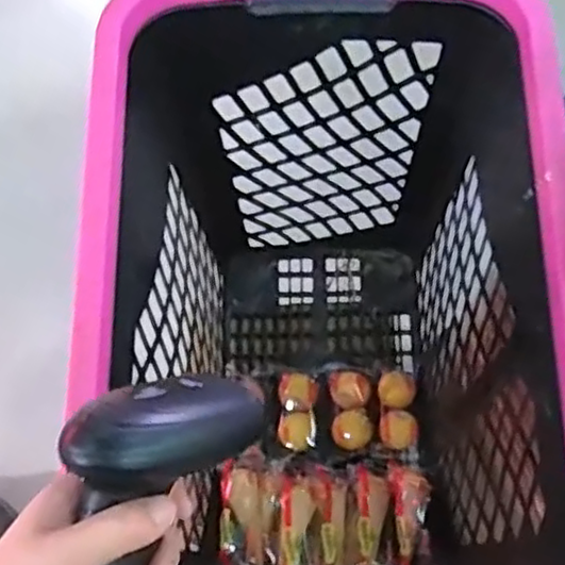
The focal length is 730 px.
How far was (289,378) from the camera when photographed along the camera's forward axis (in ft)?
3.144

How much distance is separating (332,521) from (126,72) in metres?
0.538

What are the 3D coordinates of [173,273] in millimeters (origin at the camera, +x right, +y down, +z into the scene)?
(-108, -7, 739)

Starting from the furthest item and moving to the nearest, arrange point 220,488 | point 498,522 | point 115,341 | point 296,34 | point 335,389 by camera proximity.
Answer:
point 335,389, point 220,488, point 296,34, point 498,522, point 115,341

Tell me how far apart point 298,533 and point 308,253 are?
415mm

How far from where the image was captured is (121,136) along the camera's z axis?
23.92 inches

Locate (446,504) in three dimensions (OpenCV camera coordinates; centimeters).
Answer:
(18.6, 25.2, 79.7)

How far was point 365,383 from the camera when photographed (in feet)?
3.123

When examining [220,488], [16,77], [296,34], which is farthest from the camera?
[16,77]

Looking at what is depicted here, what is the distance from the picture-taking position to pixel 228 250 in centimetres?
102.7

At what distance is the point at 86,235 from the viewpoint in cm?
55.9

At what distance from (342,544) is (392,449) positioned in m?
0.134

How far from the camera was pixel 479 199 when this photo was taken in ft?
2.444

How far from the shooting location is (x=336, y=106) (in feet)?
2.617

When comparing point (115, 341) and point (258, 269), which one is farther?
point (258, 269)

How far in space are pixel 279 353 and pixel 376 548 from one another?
304 millimetres

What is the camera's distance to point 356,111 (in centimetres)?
80.2

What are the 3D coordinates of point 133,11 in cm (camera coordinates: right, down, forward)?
(-12.2, -22.2, 64.1)

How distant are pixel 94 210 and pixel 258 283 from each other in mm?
468

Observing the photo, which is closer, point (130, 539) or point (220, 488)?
point (130, 539)

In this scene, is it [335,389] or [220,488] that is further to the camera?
[335,389]

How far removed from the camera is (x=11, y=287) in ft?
5.484

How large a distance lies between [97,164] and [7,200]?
1.201 m
